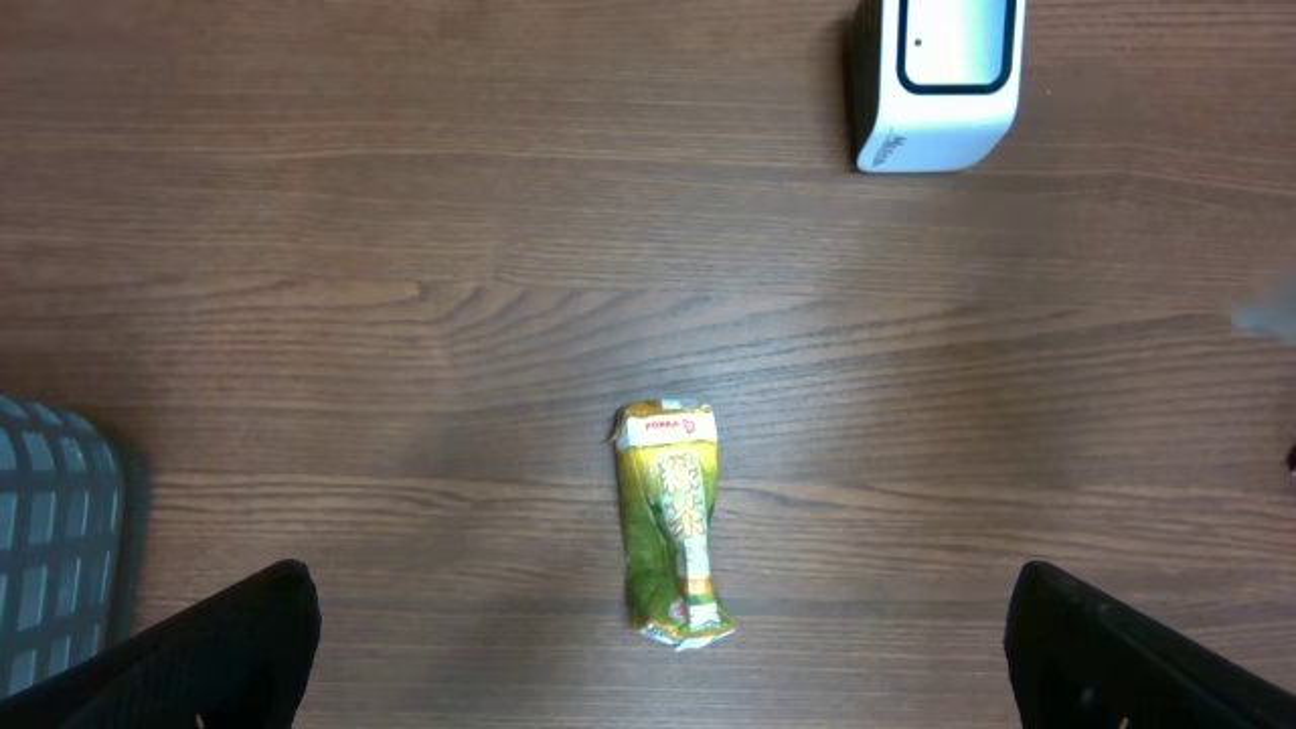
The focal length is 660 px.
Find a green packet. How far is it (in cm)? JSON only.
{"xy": [669, 446], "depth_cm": 37.1}
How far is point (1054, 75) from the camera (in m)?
0.473
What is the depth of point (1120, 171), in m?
0.466
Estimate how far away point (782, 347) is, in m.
0.428
